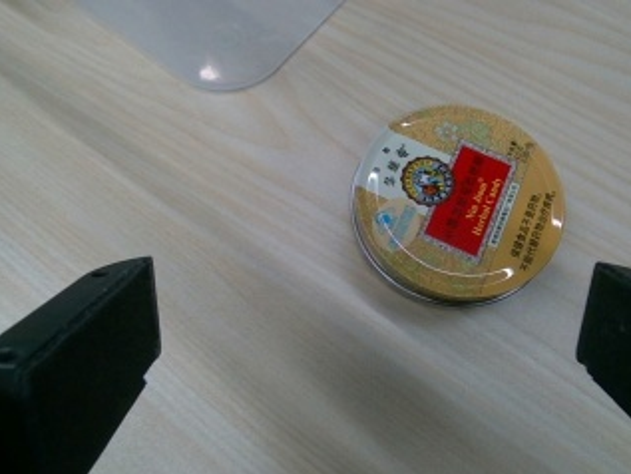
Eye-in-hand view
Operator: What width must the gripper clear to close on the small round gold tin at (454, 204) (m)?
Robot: 0.070 m
